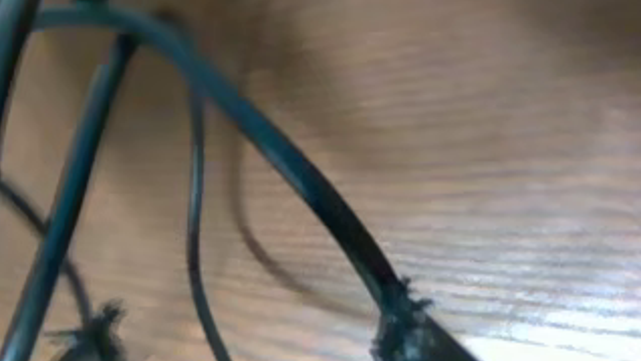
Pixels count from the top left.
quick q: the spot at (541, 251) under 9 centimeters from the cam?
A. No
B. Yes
A
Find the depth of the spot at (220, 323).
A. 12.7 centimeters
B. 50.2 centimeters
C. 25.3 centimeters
C
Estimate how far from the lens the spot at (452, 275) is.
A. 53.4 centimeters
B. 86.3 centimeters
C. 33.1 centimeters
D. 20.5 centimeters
D
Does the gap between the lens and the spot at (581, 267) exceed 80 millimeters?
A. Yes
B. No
A
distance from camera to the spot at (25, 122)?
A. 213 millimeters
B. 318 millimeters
B
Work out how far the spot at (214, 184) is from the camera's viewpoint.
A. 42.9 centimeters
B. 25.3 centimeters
B
